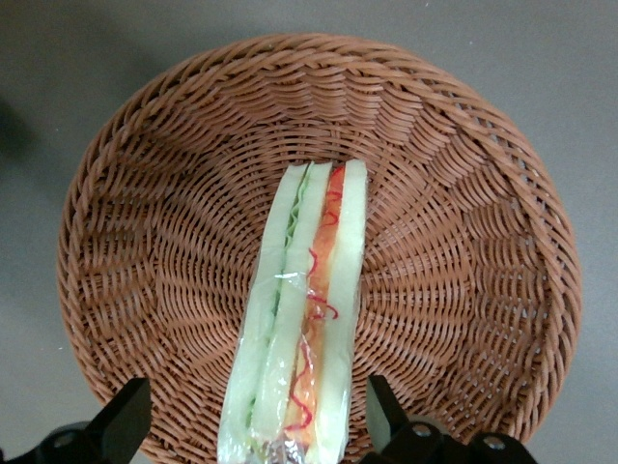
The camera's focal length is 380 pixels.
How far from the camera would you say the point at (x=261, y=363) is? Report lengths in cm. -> Roughly 15.4 cm.
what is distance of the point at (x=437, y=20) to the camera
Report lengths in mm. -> Roughly 215 mm.
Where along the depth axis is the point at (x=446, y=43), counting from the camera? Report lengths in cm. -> Roughly 21.8 cm.
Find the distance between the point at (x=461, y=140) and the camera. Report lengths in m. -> Roughly 0.183 m.
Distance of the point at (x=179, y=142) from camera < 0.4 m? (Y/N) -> Y.
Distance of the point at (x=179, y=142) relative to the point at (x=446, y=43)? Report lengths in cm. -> Roughly 16.7 cm.
